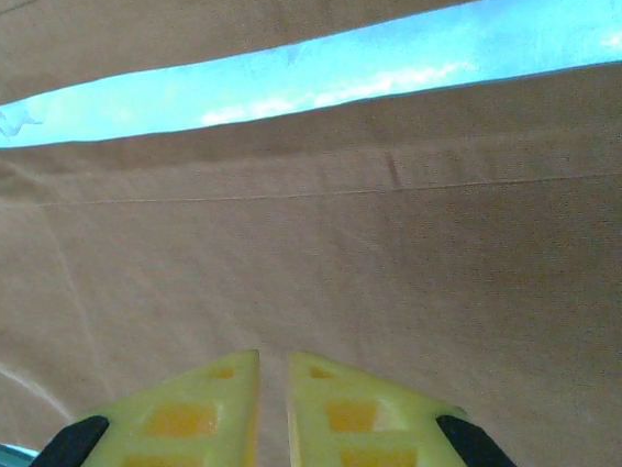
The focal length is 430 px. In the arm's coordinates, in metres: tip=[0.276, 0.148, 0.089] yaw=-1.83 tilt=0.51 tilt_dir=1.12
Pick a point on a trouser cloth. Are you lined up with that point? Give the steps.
Trouser cloth: pixel (281, 258)
Going straight down, the gripper lands at: (375, 237)
Gap right in the image: about -0.038 m
Gap up in the image: about -0.017 m
Image right, in the arm's axes = (cos(yaw), sin(yaw)) = (cos(-1.83), sin(-1.83)) = (-0.256, -0.967)
Image up, in the arm's axes = (-sin(yaw), cos(yaw)) = (0.967, -0.256)
Move = gap right * image right + gap up * image up = -0.038 * (-0.256, -0.967) + (-0.017) * (0.967, -0.256) = (-0.007, 0.041) m
Target = tip + move = (0.276, 0.148) + (-0.007, 0.041) = (0.269, 0.189) m
Length of the move = sqrt((-0.007)^2 + 0.041^2) = 0.042 m
Lined up (within 0.02 m)? 0.042 >= 0.02, so no
